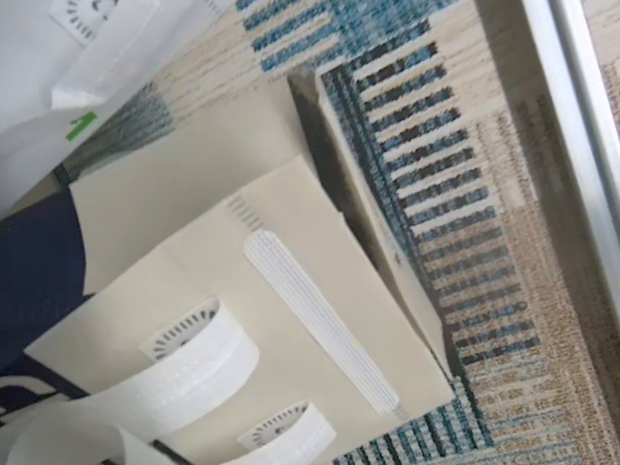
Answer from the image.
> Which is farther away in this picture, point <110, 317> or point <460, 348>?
My answer is point <460, 348>.
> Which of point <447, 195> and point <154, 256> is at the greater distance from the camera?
Point <447, 195> is the more distant one.
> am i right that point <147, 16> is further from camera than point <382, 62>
No.
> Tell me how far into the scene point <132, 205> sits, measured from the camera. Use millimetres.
It's roughly 194 millimetres from the lens.
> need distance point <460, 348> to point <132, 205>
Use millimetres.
Around 370 millimetres, point to point.
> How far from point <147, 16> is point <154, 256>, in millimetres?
That's roughly 81 millimetres.
